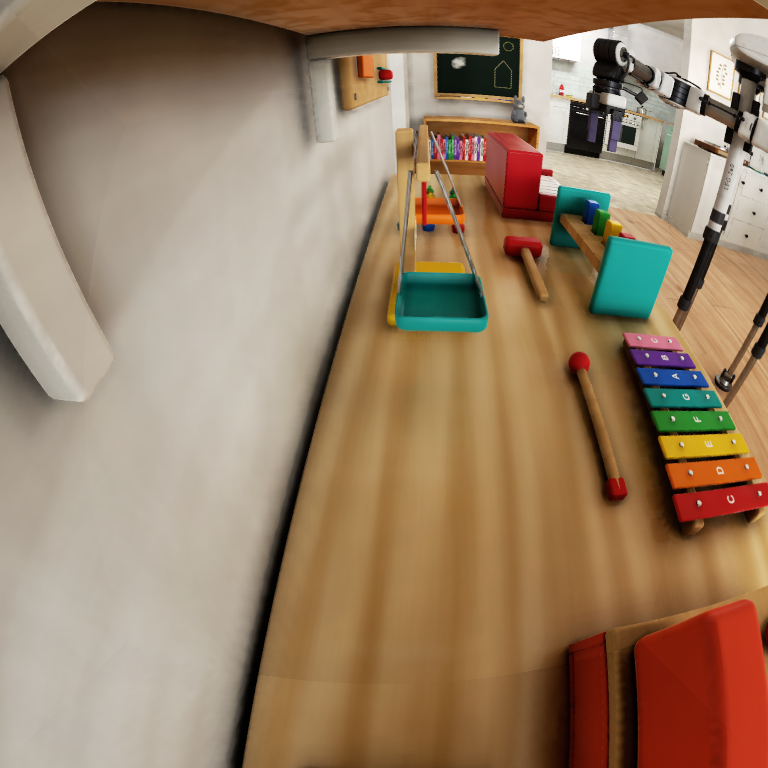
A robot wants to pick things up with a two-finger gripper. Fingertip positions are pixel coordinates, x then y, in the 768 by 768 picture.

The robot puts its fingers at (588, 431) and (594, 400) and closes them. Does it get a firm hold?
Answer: No

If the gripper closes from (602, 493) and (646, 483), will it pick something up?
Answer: No

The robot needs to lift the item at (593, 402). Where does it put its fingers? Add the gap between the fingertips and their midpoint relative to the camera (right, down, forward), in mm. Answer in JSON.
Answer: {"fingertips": [[580, 423], [608, 422]], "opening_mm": 34, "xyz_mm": [222, 41, 359]}

